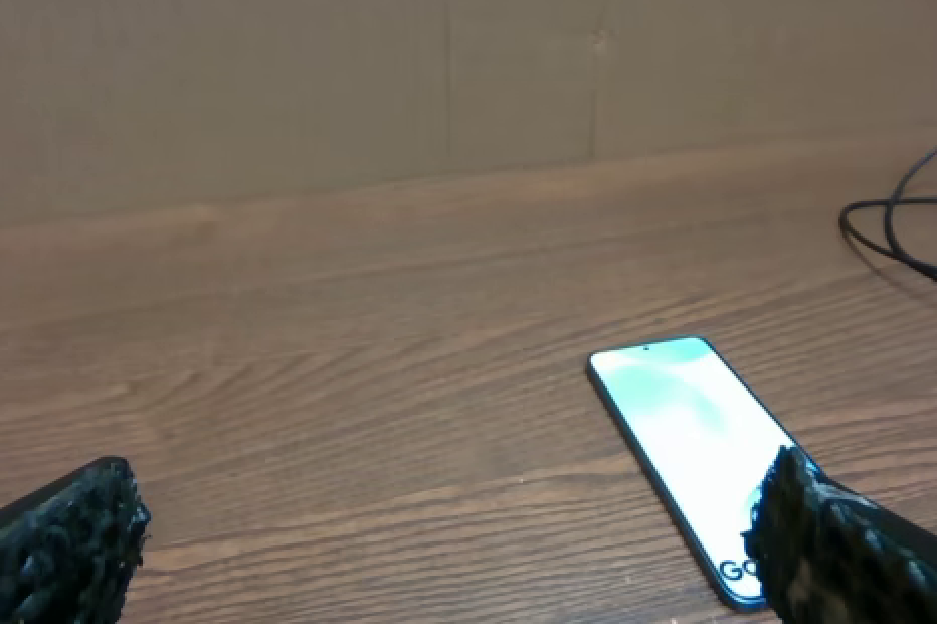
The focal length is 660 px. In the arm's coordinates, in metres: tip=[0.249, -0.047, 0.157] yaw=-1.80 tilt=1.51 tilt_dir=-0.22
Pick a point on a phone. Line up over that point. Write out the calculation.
Phone: at (706, 435)
Going straight down, the gripper lands: below the image
Gap right in the image ≈ 0.118 m
Gap up in the image ≈ 0.171 m
Image right, in the arm's axes = (cos(yaw), sin(yaw)) = (cos(-1.80), sin(-1.80)) = (-0.227, -0.974)
Image up, in the arm's axes = (-sin(yaw), cos(yaw)) = (0.974, -0.227)
Move = gap right × image right + gap up × image up = 0.118 × (-0.227, -0.974) + 0.171 × (0.974, -0.227) = (0.140, -0.154) m
Target = tip + move = (0.249, -0.047) + (0.140, -0.154) = (0.389, -0.201) m
Length of the move = √(0.140² + (-0.154)²) = 0.208 m
Lined up to begin with (within 0.02 m)? 0.208 ≥ 0.02, so no
